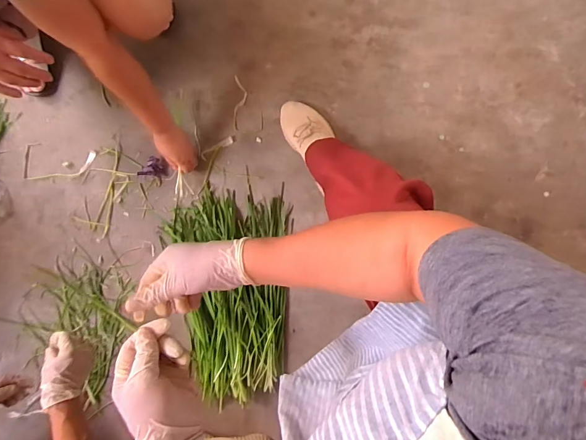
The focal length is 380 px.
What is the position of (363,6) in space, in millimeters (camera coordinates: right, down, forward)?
(169, -509, 911)

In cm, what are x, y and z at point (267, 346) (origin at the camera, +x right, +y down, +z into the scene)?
(-5.4, 27.5, 83.6)

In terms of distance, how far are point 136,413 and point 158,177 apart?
633 mm

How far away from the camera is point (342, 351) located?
0.647 m

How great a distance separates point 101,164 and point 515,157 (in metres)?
0.980

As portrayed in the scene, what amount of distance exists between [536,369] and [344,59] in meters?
0.860

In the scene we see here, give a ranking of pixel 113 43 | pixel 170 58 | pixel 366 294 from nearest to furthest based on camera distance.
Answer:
1. pixel 366 294
2. pixel 113 43
3. pixel 170 58

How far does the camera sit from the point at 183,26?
91.1cm

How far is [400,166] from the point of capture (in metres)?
0.866

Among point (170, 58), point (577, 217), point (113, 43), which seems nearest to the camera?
point (113, 43)

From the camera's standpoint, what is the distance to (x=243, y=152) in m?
0.906

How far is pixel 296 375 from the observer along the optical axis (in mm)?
673

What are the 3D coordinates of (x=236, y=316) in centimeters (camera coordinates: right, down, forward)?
(-12.2, 21.0, 84.1)

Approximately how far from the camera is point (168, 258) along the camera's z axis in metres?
0.437

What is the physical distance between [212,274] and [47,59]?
0.457 meters

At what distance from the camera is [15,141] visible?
990 mm

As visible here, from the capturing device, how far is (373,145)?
0.872 m

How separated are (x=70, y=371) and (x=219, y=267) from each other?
1.652ft

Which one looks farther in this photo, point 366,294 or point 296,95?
point 296,95

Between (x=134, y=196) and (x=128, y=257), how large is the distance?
0.473ft

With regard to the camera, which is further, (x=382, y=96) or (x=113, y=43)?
(x=382, y=96)

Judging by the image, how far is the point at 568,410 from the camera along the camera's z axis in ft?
0.507

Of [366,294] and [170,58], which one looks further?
[170,58]
